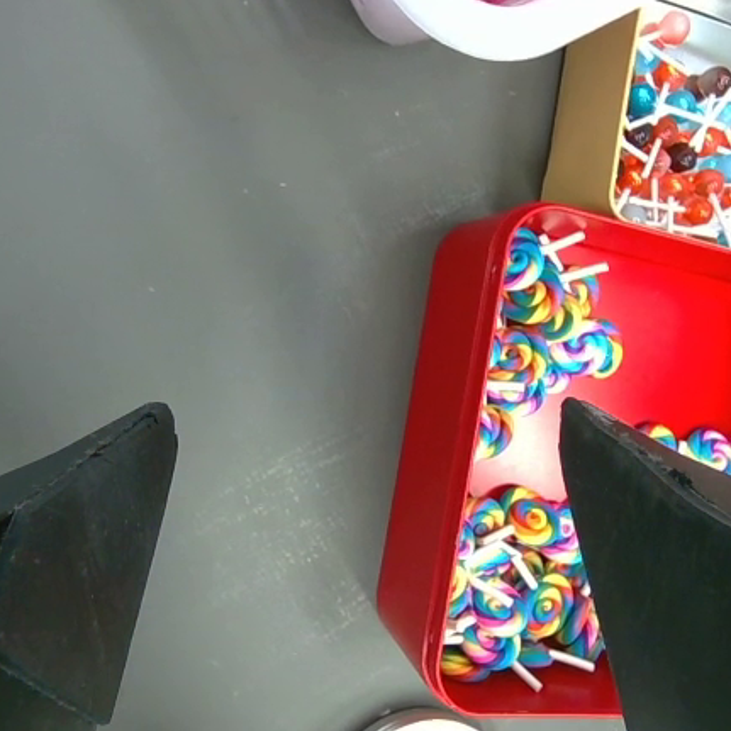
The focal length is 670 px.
Q1. Is the arm lined up on the gold tin near (580, 112), give or take 4.1 centimetres?
A: Yes B: No
A1. B

